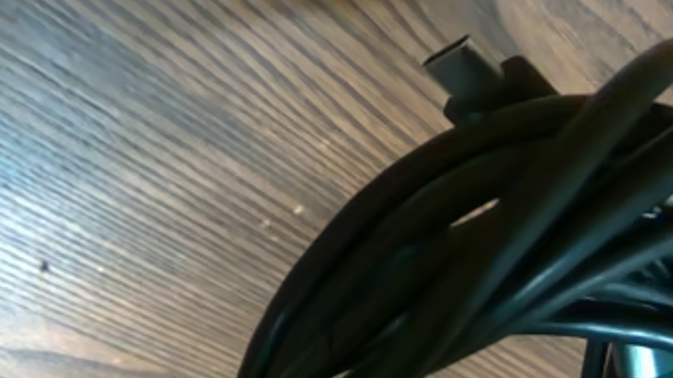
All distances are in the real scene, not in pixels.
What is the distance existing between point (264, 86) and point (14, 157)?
6.7 centimetres

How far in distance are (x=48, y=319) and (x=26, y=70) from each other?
0.085 meters

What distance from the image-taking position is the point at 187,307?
0.665 ft

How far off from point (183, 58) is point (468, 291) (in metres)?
0.106

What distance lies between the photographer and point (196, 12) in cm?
15.0

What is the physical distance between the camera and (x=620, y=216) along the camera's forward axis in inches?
2.95

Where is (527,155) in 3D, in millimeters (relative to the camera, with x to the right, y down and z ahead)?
(23, -4, 81)

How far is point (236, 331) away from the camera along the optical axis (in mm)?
213

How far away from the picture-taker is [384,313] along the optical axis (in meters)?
0.077

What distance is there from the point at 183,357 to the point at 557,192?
172 millimetres

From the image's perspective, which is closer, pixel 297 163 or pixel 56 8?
pixel 56 8

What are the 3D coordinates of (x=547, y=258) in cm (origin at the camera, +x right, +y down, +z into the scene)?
(2.3, 0.8, 7.4)

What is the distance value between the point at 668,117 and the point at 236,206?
124 mm

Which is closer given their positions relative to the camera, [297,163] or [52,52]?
[52,52]

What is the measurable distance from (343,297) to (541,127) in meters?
0.032

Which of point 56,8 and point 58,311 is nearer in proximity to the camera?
point 56,8

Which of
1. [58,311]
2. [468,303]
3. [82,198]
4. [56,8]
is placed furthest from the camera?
[58,311]

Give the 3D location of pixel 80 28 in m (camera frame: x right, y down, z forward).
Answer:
(-0.060, -0.037, 0.145)

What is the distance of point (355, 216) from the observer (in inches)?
3.25

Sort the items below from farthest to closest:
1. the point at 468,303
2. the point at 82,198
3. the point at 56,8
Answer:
the point at 82,198
the point at 56,8
the point at 468,303

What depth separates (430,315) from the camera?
74 millimetres

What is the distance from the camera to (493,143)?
0.082m

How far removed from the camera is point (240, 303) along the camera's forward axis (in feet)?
0.677
